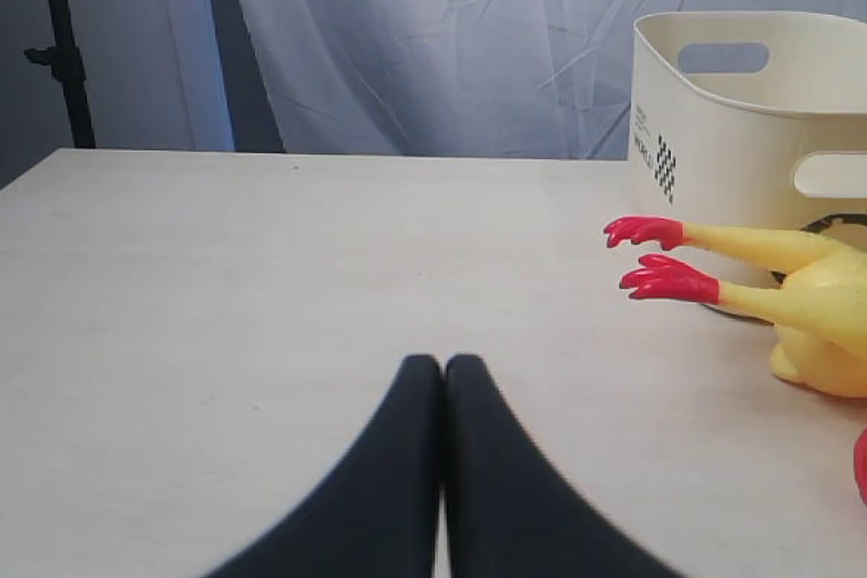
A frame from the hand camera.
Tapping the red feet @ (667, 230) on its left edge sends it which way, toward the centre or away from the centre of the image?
away from the centre
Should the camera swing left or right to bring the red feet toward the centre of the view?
right
